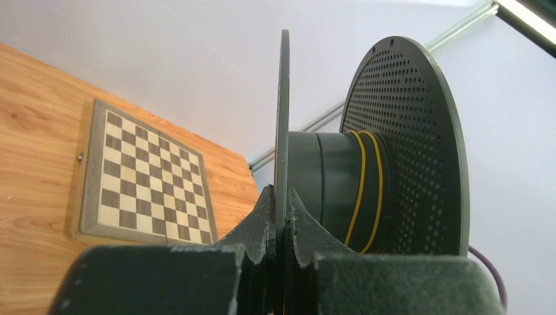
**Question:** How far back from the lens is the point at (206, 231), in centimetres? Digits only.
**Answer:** 60.2

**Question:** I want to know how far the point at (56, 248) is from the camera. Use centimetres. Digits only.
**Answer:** 36.9

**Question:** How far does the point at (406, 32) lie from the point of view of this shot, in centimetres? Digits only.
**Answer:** 83.9

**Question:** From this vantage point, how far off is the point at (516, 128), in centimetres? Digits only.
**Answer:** 76.5

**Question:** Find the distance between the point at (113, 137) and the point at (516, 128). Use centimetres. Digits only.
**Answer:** 98.5

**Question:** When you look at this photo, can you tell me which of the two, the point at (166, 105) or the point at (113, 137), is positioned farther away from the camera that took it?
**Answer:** point at (166, 105)

